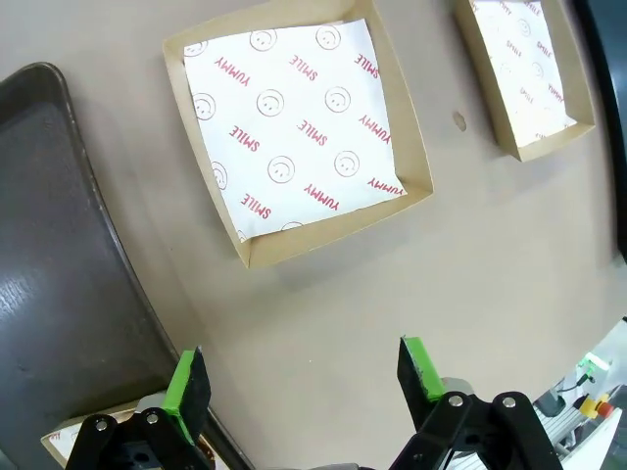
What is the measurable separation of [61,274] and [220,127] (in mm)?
149

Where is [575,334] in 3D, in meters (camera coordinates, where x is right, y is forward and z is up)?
(0.331, 0.349, -0.120)

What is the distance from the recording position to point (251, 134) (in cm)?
21.7

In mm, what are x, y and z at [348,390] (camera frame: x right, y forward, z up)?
(30, 275, -125)

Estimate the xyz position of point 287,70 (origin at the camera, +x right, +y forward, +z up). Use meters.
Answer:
(-0.016, 0.213, 0.109)

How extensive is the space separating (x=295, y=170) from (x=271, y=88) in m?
0.056

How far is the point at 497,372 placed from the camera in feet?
1.044

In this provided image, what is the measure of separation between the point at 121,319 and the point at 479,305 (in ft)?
0.954

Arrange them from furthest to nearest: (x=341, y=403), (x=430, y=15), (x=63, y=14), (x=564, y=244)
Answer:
(x=564, y=244)
(x=341, y=403)
(x=430, y=15)
(x=63, y=14)

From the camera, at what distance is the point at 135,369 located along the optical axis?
8.84 inches

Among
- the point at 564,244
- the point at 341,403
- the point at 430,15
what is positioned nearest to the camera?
the point at 430,15

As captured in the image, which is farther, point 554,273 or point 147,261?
point 554,273

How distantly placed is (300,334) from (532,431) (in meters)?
0.195

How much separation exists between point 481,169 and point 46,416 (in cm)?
42.3

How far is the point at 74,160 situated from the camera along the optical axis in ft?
0.620

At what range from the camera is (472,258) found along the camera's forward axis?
27.8cm

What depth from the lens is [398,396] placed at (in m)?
0.290

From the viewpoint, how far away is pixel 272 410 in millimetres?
262

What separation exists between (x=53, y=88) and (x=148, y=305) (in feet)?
0.496

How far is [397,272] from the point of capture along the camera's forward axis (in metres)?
0.263

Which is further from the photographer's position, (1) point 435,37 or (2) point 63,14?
(1) point 435,37

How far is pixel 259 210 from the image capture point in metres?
0.227

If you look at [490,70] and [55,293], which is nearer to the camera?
[55,293]
